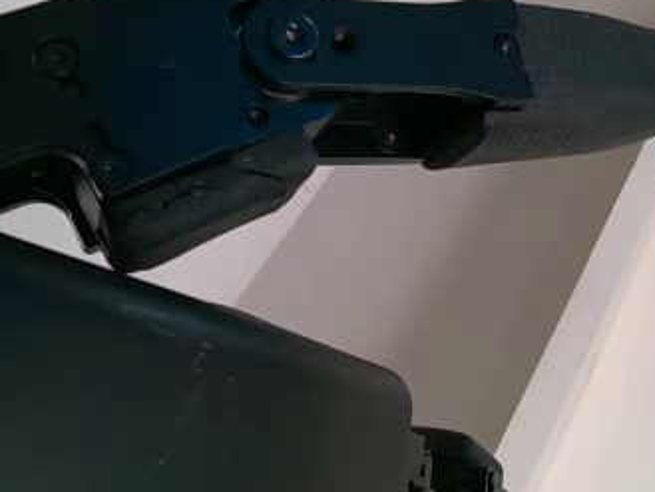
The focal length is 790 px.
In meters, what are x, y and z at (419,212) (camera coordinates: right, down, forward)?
(0.131, -0.049, 1.120)

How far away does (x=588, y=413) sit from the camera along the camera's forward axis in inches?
36.10

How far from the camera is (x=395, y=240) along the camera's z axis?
3.629ft

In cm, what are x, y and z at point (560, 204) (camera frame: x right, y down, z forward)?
(32.9, -5.9, 109.4)

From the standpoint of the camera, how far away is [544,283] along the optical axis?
3.453 feet

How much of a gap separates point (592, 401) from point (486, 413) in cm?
13.4

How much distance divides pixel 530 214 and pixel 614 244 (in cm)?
26.9

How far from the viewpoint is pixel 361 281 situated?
1086 millimetres

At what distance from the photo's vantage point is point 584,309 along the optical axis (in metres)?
0.804

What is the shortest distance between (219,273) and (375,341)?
41.1 centimetres

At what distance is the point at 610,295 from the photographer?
0.801m

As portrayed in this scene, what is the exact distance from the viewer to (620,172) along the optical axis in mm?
1096

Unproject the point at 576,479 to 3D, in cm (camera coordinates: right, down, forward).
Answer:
(27.8, 25.9, 88.8)

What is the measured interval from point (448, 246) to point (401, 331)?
0.459 ft

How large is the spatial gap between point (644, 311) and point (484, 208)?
0.849ft

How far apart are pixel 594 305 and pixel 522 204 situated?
32.2 cm

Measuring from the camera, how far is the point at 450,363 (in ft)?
3.377

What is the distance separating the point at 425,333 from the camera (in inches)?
41.28
